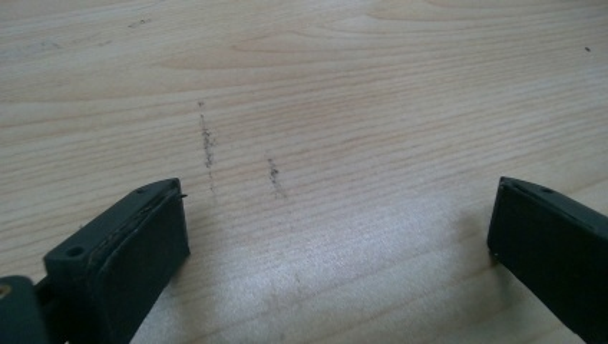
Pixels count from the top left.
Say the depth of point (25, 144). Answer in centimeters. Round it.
Around 11 cm.
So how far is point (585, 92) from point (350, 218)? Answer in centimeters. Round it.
I'd say 11 cm.
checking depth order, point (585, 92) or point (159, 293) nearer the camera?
Should be point (159, 293).
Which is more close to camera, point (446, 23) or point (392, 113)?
Point (392, 113), it seems.
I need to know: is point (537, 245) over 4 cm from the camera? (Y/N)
Y
